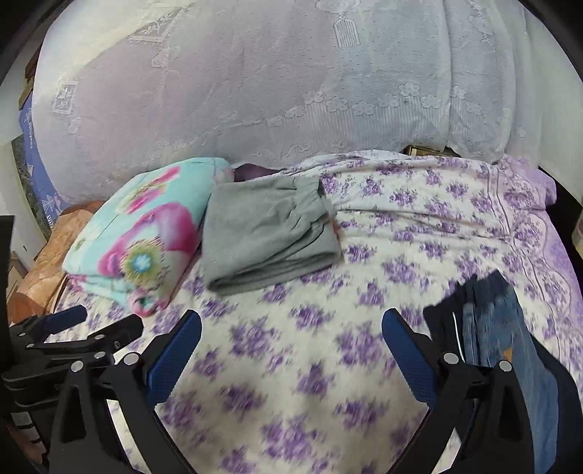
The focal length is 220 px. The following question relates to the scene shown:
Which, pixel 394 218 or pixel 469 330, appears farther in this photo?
pixel 394 218

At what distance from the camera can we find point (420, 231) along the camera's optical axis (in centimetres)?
42.7

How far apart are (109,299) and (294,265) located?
44.2cm

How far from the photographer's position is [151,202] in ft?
1.442

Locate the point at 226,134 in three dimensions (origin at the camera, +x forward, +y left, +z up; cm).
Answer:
(54.7, 18.2, 31.4)

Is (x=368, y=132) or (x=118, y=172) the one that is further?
(x=118, y=172)

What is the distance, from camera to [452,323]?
25.9 centimetres

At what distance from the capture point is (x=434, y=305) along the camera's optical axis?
308 millimetres

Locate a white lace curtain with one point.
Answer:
(291,73)

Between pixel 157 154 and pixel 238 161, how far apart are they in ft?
0.910

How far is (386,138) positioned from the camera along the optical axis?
0.472 metres

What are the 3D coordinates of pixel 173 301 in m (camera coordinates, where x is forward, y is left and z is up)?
(0.371, 0.221, -0.100)

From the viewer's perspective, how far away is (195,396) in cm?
25.1

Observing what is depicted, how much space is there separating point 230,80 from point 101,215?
51.8cm

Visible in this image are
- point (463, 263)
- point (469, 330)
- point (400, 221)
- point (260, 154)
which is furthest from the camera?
point (260, 154)

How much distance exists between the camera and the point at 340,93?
1.388ft

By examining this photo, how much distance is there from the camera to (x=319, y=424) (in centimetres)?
21.7

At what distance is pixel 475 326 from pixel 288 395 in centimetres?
27.5
